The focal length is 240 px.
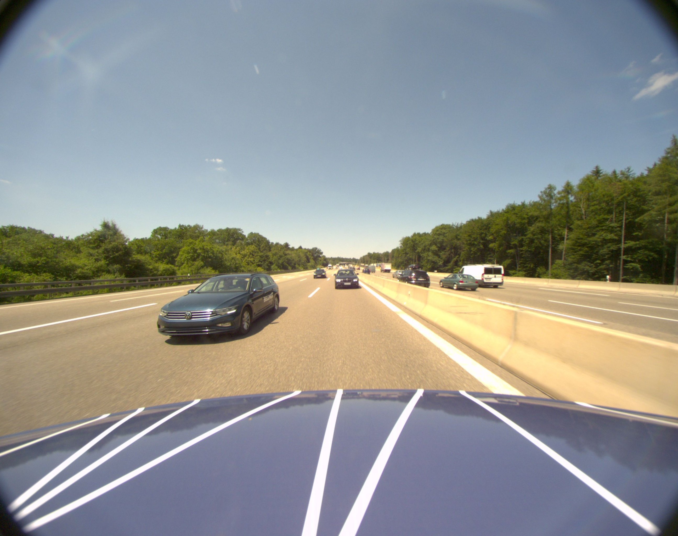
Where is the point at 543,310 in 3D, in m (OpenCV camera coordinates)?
(9.22, 1.78, 10.81)

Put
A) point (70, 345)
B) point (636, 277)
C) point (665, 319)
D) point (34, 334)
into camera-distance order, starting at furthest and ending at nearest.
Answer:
point (636, 277) > point (665, 319) > point (34, 334) > point (70, 345)

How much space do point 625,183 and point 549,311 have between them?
56951 mm

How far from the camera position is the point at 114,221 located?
28.0 meters

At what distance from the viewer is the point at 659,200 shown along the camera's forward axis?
37581 millimetres

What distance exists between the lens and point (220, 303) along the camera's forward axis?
5.62 meters

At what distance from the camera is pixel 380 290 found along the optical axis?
14516mm

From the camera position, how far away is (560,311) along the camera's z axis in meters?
10.5

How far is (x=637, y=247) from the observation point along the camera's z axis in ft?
156

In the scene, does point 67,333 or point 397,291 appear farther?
point 397,291

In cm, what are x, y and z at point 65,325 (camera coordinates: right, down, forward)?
(-909, 183, 787)

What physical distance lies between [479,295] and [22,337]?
68.7ft

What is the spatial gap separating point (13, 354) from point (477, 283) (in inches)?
791

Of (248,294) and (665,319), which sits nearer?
(248,294)

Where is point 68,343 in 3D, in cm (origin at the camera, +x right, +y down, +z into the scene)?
(-671, 179, 587)

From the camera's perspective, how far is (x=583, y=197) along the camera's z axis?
48.7 metres

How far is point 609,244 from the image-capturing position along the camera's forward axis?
46.3 metres

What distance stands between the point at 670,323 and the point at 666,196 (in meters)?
48.7

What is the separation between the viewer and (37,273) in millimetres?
20440

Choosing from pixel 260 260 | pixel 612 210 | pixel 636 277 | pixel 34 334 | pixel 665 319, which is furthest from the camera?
pixel 260 260

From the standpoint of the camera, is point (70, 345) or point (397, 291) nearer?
point (70, 345)

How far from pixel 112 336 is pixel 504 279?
2431 centimetres

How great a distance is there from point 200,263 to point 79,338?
4040 cm
